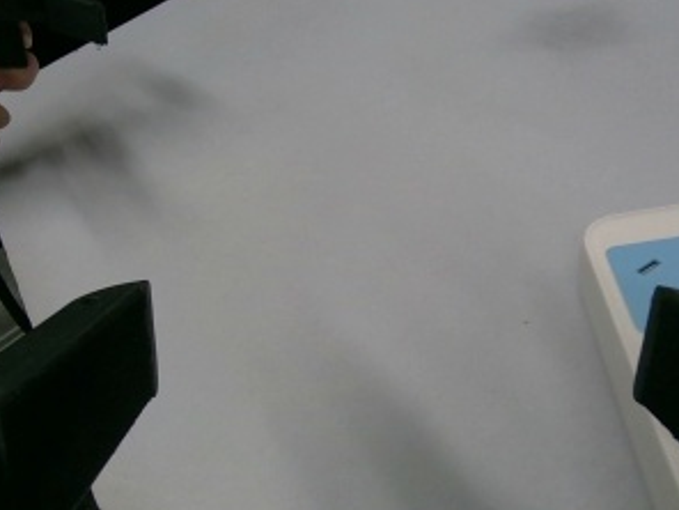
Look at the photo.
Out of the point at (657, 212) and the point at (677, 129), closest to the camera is the point at (657, 212).
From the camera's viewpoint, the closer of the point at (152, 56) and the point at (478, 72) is the point at (478, 72).
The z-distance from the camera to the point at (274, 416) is 0.192 m.
